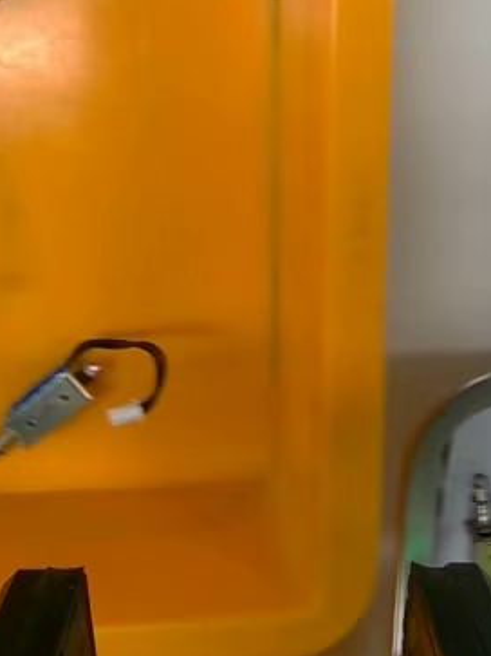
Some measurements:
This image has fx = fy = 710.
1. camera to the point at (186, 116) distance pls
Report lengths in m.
0.228 meters
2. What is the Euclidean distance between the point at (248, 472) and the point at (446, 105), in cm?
15.1 centimeters
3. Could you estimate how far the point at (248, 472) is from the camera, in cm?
27.3 centimeters
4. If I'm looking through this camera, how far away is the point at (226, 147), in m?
0.232 meters
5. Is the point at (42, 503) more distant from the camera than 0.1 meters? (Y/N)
Y
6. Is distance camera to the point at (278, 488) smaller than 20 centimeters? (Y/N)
N
